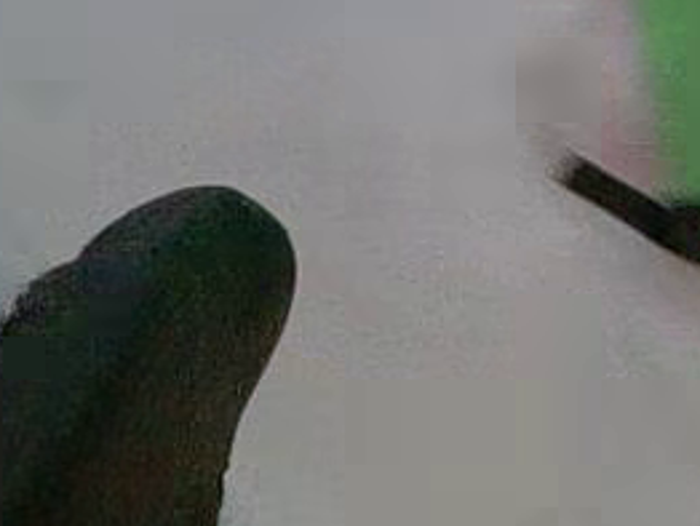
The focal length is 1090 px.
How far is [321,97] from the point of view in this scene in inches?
15.97

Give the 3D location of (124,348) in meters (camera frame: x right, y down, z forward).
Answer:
(-0.014, 0.005, 0.074)

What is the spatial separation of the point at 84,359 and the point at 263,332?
0.097ft

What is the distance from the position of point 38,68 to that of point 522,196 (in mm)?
196

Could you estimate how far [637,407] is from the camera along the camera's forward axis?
463 millimetres

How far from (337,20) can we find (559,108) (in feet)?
0.273

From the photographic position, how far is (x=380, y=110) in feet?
1.316

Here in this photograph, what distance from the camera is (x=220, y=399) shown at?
9.0cm

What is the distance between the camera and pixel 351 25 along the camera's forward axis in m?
0.380

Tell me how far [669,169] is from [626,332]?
8.6 cm

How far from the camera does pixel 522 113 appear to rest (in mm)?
380

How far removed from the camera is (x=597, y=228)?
1.323 ft

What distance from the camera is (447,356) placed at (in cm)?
48.0

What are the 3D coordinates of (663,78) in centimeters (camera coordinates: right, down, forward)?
(10.4, -6.1, 35.0)

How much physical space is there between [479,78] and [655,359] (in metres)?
0.146

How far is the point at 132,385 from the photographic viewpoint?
7.4 cm

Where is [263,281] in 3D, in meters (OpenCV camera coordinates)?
(-0.008, 0.002, 0.101)
